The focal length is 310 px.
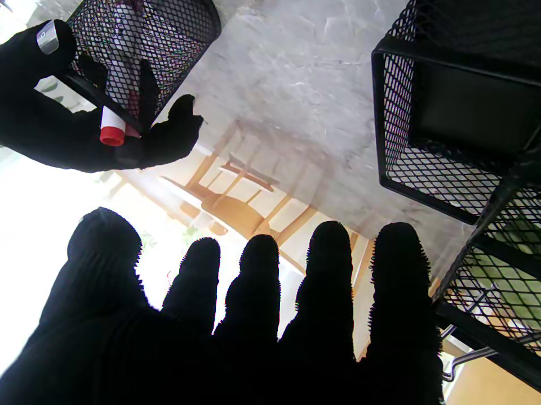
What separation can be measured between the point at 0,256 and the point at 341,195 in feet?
2.52

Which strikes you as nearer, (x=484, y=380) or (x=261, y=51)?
(x=261, y=51)

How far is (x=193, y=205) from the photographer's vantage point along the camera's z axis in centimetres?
64.4

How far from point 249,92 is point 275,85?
0.161 ft

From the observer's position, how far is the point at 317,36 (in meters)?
0.18

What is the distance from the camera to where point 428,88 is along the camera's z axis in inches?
6.30

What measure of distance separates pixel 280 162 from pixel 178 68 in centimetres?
23.6

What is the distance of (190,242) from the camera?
1.928ft

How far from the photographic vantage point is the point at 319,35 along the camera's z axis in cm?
17.4

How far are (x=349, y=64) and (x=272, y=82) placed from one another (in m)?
0.09

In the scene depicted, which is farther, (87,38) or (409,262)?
(87,38)

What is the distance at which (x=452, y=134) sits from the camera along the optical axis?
0.587 feet

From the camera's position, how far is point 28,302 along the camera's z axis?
0.59 metres

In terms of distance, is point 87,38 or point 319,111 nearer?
point 87,38

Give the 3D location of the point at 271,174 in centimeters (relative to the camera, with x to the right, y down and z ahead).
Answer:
(0.0, -4.9, 53.6)

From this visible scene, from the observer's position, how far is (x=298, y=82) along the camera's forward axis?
230 millimetres

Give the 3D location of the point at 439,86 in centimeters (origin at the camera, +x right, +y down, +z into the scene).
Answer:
(8.1, -5.6, 15.5)
